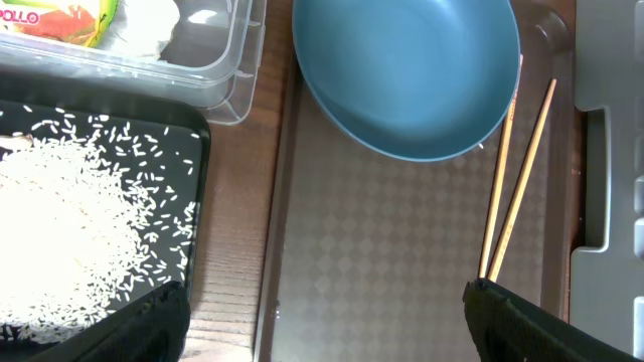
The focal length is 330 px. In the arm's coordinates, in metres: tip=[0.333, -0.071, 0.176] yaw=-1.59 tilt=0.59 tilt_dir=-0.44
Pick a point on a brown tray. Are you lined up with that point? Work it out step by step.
Brown tray: pixel (376, 227)
Going straight down, the gripper lands at: (263, 238)
Gap right in the picture ≈ 0.100 m
Gap up in the picture ≈ 0.008 m
Picture right, in the arm's axes = (cos(yaw), sin(yaw)) = (cos(-1.59), sin(-1.59)) = (-0.019, -1.000)
Picture up, in the arm's axes = (-sin(yaw), cos(yaw)) = (1.000, -0.019)
Move = gap right × picture right + gap up × picture up = 0.100 × (-0.019, -1.000) + 0.008 × (1.000, -0.019) = (0.006, -0.100) m
New position = tip + move = (0.333, -0.071) + (0.006, -0.100) = (0.339, -0.171) m
Length of the move = √(0.006² + (-0.100)²) = 0.100 m
Lined up (within 0.02 m)? 0.100 ≥ 0.02, so no
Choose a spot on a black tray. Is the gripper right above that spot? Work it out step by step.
Black tray: pixel (151, 114)
Going straight down, the gripper lands at: (263, 238)
Gap right in the picture ≈ -0.088 m
Gap up in the picture ≈ 0.095 m
Picture right, in the arm's axes = (cos(yaw), sin(yaw)) = (cos(-1.59), sin(-1.59)) = (-0.019, -1.000)
Picture up, in the arm's axes = (-sin(yaw), cos(yaw)) = (1.000, -0.019)
Move = gap right × picture right + gap up × picture up = -0.088 × (-0.019, -1.000) + 0.095 × (1.000, -0.019) = (0.097, 0.086) m
New position = tip + move = (0.333, -0.071) + (0.097, 0.086) = (0.430, 0.015) m
Length of the move = √(0.097² + 0.086²) = 0.130 m
Lined up (within 0.02 m)? 0.130 ≥ 0.02, so no
